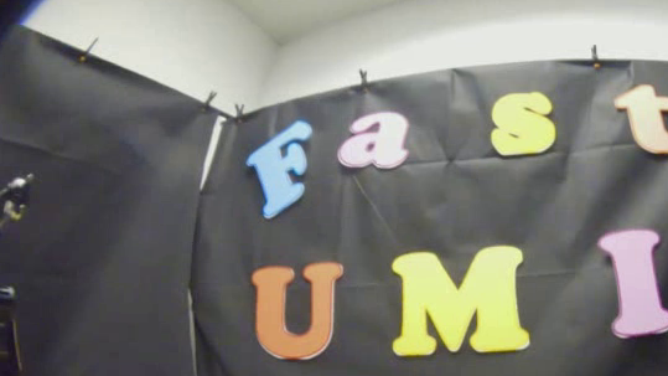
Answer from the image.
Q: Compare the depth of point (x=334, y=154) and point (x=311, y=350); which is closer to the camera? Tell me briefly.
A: Point (x=311, y=350).
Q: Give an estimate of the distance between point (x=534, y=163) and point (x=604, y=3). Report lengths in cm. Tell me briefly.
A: I get 133.6 centimeters.
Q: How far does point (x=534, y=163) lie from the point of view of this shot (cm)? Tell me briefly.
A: Close to 98.3 centimeters.
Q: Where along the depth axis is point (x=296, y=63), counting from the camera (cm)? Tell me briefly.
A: Close to 225.4 centimeters.
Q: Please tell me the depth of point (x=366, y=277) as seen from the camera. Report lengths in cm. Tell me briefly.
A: Point (x=366, y=277) sits about 107.2 centimeters away.
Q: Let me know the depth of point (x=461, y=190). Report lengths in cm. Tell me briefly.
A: Its depth is about 105.1 centimeters.
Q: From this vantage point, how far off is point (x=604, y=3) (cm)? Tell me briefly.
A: Its depth is about 149.6 centimeters.
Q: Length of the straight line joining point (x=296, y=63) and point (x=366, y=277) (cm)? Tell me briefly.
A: Estimated: 164.5 centimeters.
